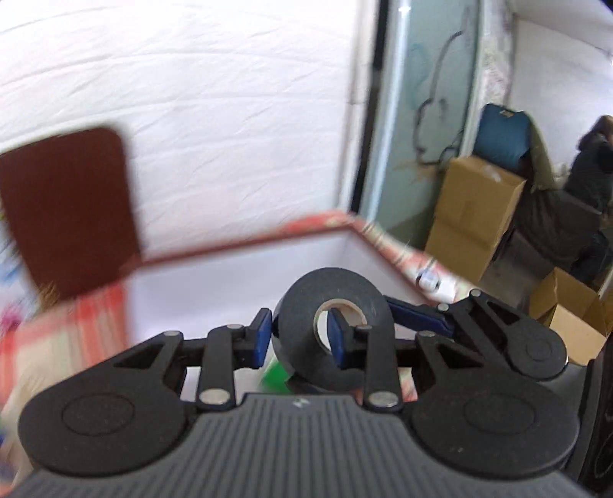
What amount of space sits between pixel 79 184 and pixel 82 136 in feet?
0.216

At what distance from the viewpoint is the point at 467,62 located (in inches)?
35.49

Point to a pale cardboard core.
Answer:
[353,312]

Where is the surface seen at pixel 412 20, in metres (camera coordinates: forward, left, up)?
(0.573, -0.326, 0.646)

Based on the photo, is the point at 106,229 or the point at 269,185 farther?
the point at 269,185

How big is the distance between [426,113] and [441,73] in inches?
7.17

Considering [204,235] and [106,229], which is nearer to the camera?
[106,229]

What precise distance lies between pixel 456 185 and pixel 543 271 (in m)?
1.191

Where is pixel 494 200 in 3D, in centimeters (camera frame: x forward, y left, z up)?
(94.2, -78.7, 18.7)

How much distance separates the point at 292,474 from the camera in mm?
40

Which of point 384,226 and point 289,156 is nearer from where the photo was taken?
point 289,156

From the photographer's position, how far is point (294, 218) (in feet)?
2.208

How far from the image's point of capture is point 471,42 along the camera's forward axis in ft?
2.825

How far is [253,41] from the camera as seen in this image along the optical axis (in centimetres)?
38.7

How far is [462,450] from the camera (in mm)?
39

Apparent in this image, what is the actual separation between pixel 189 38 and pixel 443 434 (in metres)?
0.482

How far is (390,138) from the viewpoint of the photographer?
0.760m

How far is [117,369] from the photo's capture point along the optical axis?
6.3cm
